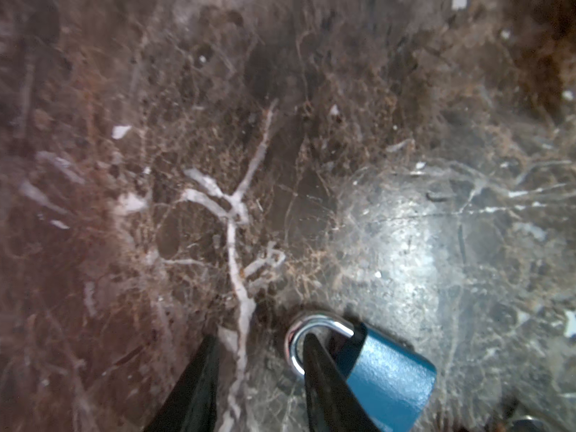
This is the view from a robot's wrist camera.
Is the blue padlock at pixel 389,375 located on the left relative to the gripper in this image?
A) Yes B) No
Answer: B
